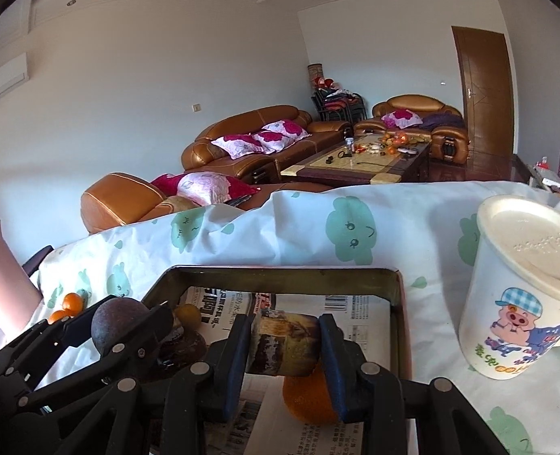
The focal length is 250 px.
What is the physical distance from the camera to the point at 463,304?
0.504 ft

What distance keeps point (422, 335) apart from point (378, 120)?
3510 mm

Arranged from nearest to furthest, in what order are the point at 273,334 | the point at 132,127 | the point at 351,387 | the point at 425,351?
1. the point at 351,387
2. the point at 273,334
3. the point at 425,351
4. the point at 132,127

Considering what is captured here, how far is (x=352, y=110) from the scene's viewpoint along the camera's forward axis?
3.453 metres

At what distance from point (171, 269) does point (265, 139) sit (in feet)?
8.208

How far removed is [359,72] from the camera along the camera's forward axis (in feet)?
11.219

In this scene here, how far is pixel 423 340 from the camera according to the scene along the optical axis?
0.144 m

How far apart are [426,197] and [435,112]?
3.613m

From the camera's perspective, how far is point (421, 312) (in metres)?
0.163

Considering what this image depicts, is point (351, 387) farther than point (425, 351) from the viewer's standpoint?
No

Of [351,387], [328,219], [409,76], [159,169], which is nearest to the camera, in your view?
[351,387]

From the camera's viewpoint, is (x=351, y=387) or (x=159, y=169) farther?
(x=159, y=169)

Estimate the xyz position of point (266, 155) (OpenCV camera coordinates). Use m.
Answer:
(-0.125, -0.660, 2.208)

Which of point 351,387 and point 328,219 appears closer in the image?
point 351,387

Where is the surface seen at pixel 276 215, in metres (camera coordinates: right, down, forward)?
(-0.003, -0.011, 0.230)

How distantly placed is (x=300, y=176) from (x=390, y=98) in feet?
9.221

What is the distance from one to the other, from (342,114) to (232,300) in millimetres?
3864

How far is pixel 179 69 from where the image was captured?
222.5 centimetres

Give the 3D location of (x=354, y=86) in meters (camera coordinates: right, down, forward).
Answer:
(1.238, -2.434, 3.591)

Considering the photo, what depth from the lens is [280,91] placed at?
3419mm

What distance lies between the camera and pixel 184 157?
2464 millimetres

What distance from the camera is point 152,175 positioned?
7.506 feet

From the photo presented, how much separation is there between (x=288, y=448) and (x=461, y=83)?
433.9 cm
